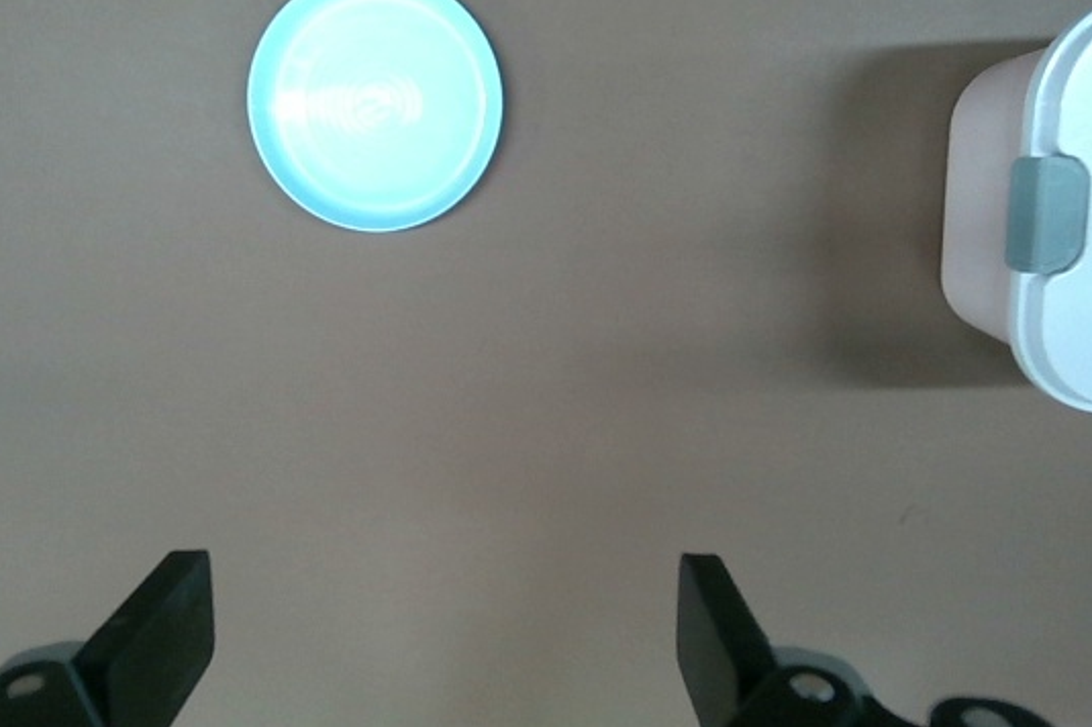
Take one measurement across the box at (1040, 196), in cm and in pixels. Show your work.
Actual span ~ 19.2 cm
Opposite edges: (1040, 52), (1040, 386)
Span in the image = 386 - 52 = 334 px
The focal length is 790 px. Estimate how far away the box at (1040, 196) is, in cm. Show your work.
Distance = focal length * actual span / span in the image = 790 * 19.2 / 334 = 45.4 cm
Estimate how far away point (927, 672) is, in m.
0.66
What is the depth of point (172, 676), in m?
0.13
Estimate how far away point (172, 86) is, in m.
0.60
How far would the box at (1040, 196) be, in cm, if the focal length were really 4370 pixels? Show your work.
Distance = focal length * actual span / span in the image = 4370 * 19.2 / 334 = 251.2 cm
